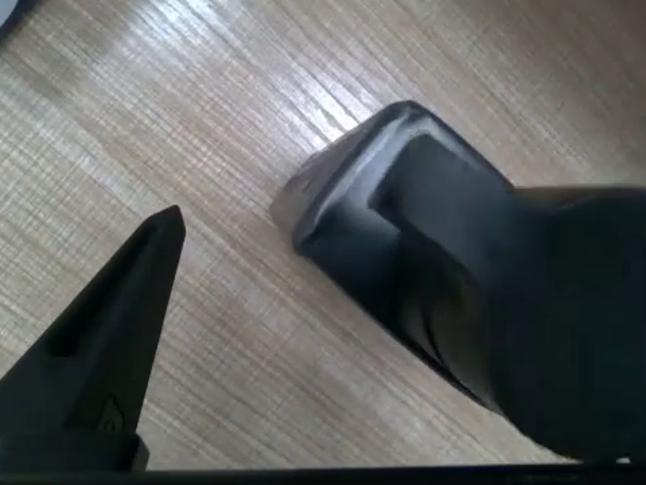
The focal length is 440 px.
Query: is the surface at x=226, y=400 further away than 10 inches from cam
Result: no
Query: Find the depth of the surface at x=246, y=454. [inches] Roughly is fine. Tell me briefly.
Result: It's about 7 inches away.
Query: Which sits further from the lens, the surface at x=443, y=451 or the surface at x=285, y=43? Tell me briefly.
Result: The surface at x=443, y=451 is farther.
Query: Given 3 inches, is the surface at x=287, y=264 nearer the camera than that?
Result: no
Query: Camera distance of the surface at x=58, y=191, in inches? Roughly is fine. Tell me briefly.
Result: About 6 inches from the camera.
